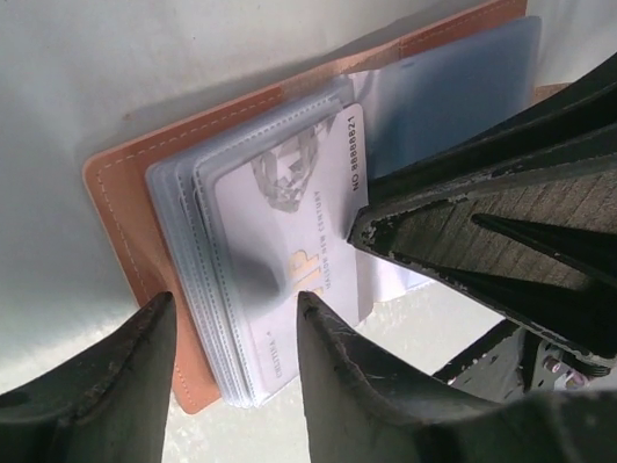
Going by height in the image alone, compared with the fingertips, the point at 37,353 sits lower.
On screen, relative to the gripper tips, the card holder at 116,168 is higher.
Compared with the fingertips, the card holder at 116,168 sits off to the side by 1 in to the left.
